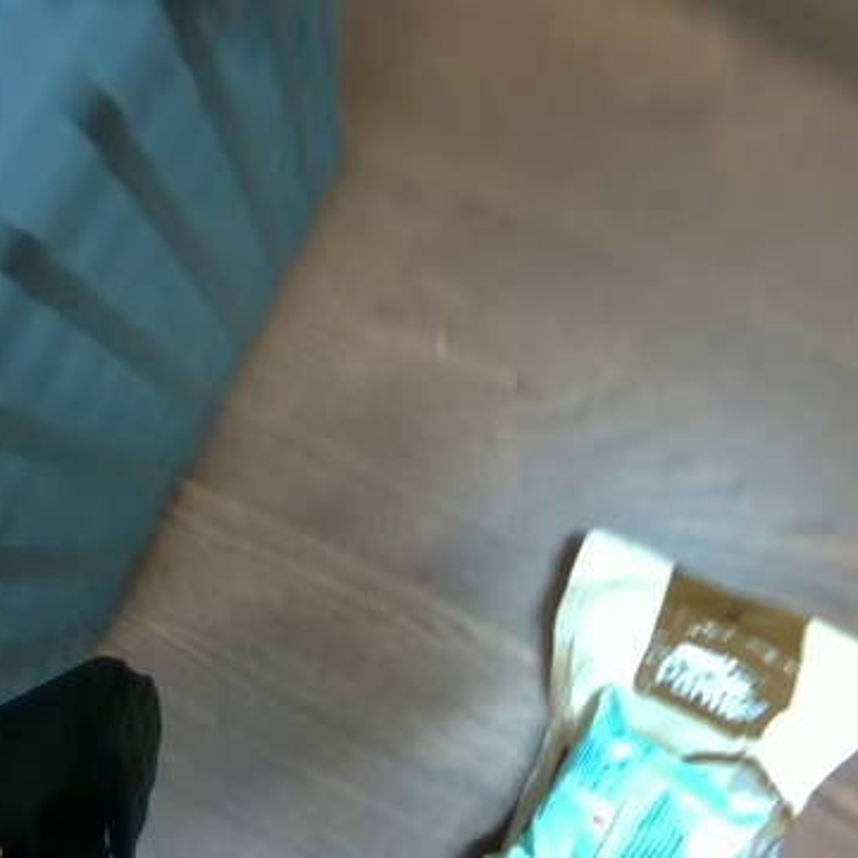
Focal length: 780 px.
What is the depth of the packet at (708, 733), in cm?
35.9
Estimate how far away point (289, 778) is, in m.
0.367
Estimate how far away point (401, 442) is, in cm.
40.2
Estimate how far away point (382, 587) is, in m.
0.387
